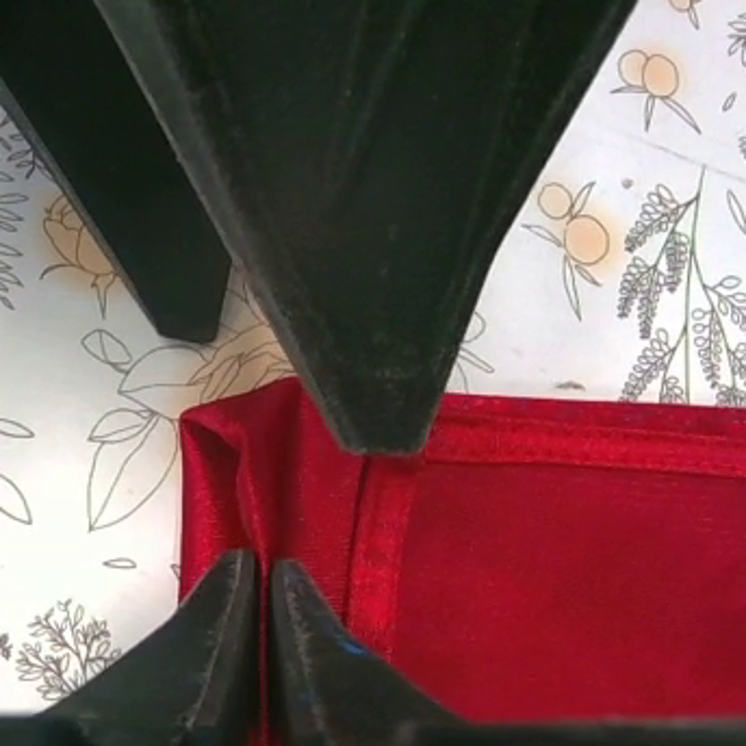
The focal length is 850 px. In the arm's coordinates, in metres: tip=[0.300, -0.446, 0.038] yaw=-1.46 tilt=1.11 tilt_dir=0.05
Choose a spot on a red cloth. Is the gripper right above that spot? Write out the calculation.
Red cloth: pixel (573, 560)
Spot straight below the gripper: (253, 582)
Offset right in the image ~ 0.064 m
Offset up in the image ~ 0.006 m
Image right, in the arm's axes = (cos(yaw), sin(yaw)) = (cos(-1.46), sin(-1.46)) = (0.111, -0.994)
Image up, in the arm's axes = (-sin(yaw), cos(yaw)) = (0.994, 0.111)
Move = offset right * image right + offset up * image up = 0.064 * (0.111, -0.994) + 0.006 * (0.994, 0.111) = (0.013, -0.063) m
New position = tip + move = (0.300, -0.446) + (0.013, -0.063) = (0.313, -0.509) m
Length of the move = sqrt(0.013**2 + (-0.063)**2) = 0.064 m
Lined up (within 0.02 m)? 0.064 >= 0.02, so no
